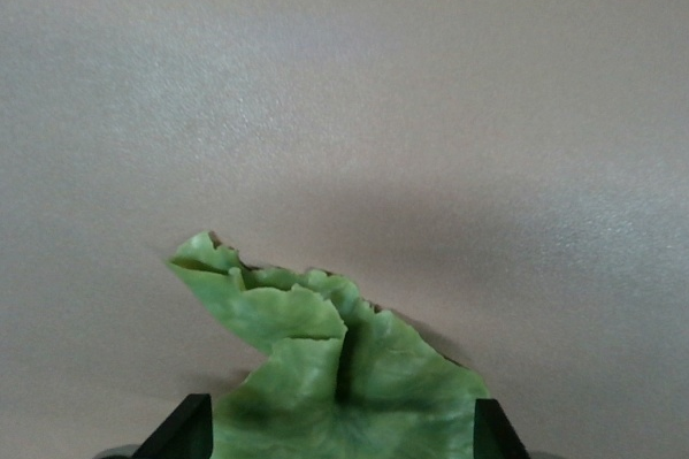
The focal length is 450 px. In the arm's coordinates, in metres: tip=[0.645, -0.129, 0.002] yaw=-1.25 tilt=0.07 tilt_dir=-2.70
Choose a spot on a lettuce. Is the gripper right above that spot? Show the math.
Lettuce: at (335, 430)
Where the gripper would land: (343, 417)
Gap right in the image ≈ -0.004 m
Gap up in the image ≈ -0.005 m
Image right, in the arm's axes = (cos(yaw), sin(yaw)) = (cos(-1.25), sin(-1.25)) = (0.315, -0.949)
Image up, in the arm's axes = (-sin(yaw), cos(yaw)) = (0.949, 0.315)
Move = gap right × image right + gap up × image up = -0.004 × (0.315, -0.949) + (-0.005) × (0.949, 0.315) = (-0.006, 0.002) m
New position = tip + move = (0.645, -0.129) + (-0.006, 0.002) = (0.639, -0.127) m
Length of the move = √((-0.006)² + 0.002²) = 0.006 m
Lined up (within 0.02 m)? 0.006 < 0.02, so yes
